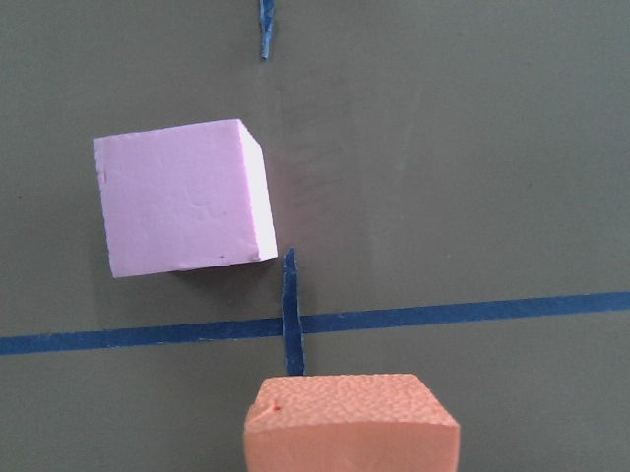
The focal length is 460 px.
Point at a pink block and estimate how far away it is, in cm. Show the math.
Position in the image: (184, 197)
Edge pixels: (175, 127), (194, 267)
Size in pixels = √((194 − 175)² + (267 − 127)²) = 141 px
Physical size ≈ 5.8 cm
Depth = focal length × physical size / size in pixels = 460 × 5.8 / 141 = 18.9 cm
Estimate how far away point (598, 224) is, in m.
0.24
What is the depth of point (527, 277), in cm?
24.2
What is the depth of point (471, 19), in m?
0.25
